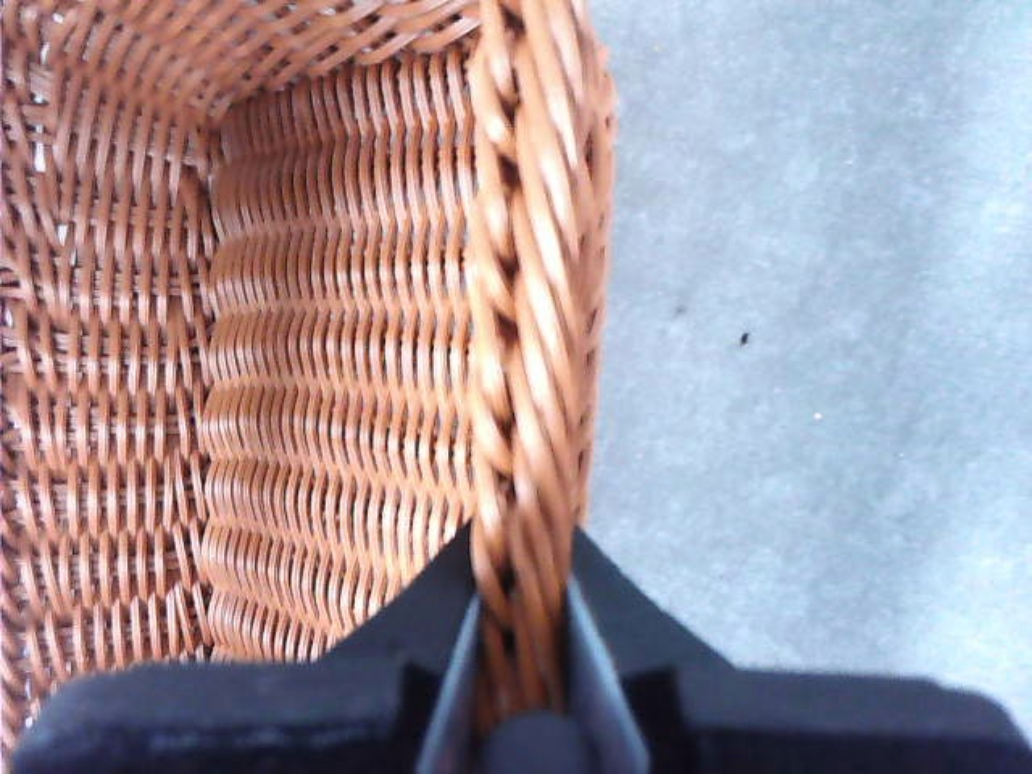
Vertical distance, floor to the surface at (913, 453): 0.0 centimeters.
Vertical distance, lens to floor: 25.9 centimeters.
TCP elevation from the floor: 13.1 centimeters.
